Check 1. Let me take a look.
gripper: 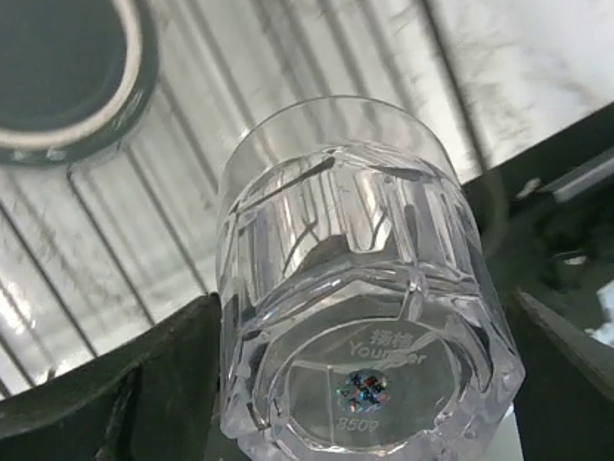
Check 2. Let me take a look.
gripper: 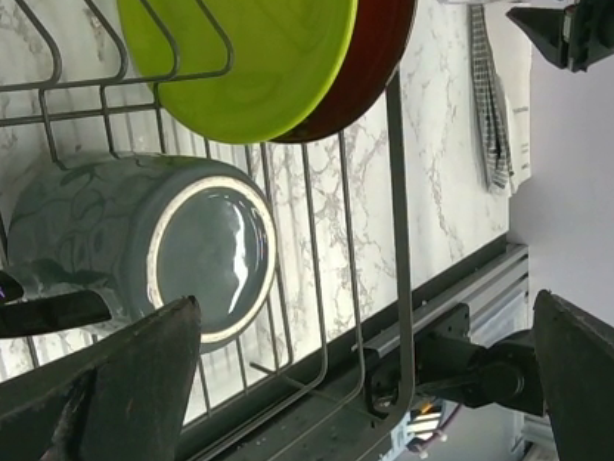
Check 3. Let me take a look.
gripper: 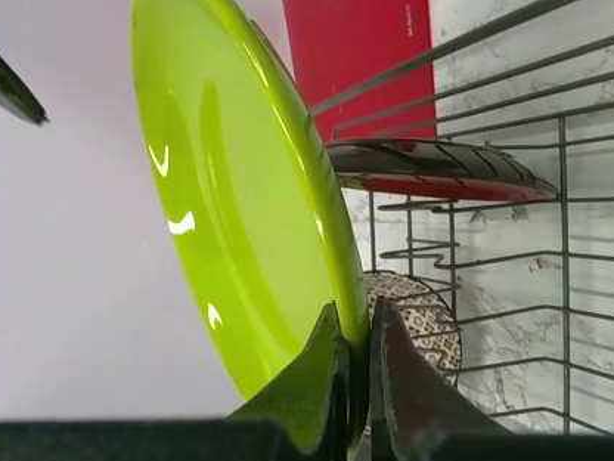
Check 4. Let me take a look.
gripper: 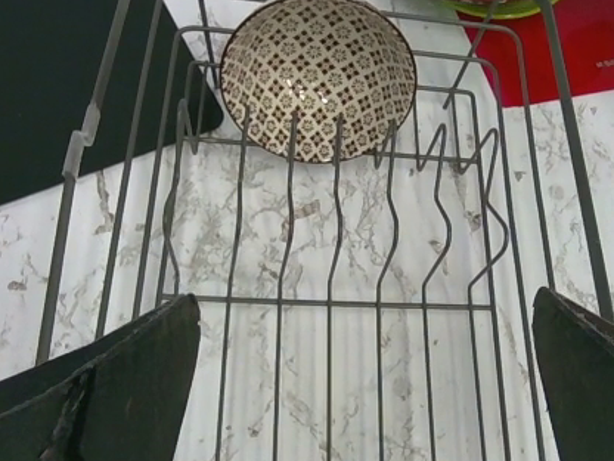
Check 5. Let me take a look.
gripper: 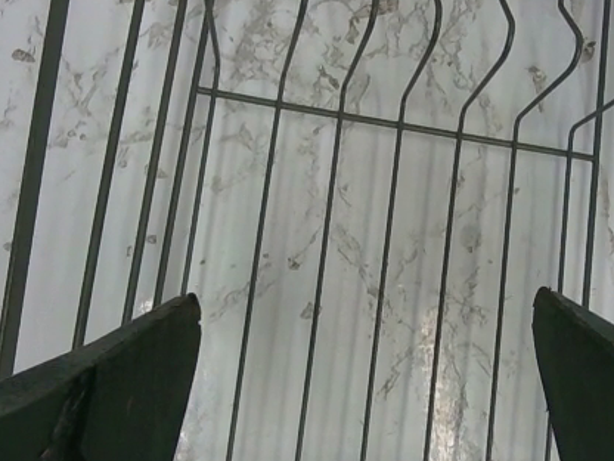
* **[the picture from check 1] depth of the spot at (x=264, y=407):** 12.1 centimeters
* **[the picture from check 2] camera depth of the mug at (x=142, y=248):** 22.5 centimeters
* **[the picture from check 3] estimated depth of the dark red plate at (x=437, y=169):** 25.7 centimeters
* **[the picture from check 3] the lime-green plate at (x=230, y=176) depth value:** 20.6 centimeters
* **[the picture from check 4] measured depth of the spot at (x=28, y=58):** 43.4 centimeters
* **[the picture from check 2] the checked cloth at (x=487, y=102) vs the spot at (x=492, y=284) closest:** The checked cloth at (x=487, y=102)
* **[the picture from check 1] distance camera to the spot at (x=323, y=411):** 12.4 centimeters
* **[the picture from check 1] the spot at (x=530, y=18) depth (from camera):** 37.3 centimeters
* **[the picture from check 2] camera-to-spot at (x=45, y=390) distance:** 9.1 centimeters
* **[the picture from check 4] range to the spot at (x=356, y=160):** 42.2 centimeters
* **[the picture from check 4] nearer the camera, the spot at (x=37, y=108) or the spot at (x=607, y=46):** The spot at (x=37, y=108)
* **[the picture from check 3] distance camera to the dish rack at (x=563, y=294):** 33.4 centimeters
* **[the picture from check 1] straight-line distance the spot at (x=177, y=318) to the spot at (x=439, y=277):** 5.7 centimeters
